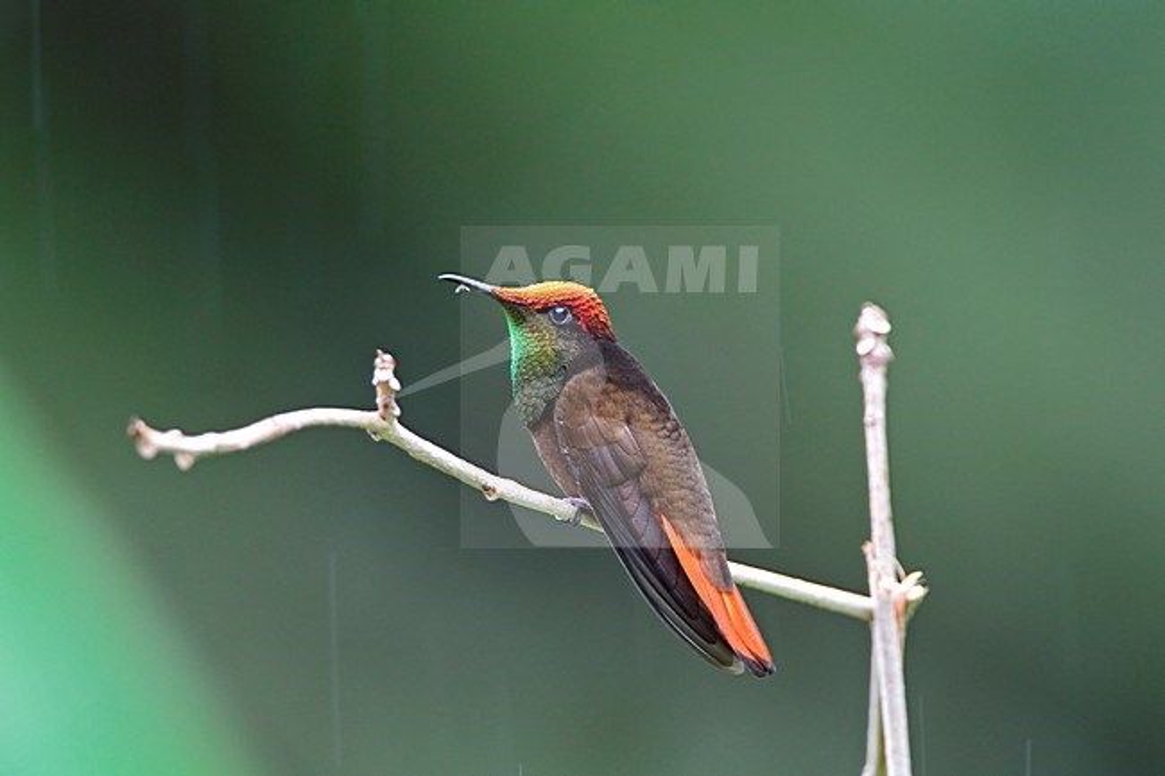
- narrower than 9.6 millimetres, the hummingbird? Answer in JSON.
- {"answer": false}
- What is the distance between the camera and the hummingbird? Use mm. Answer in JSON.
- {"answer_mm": 342}
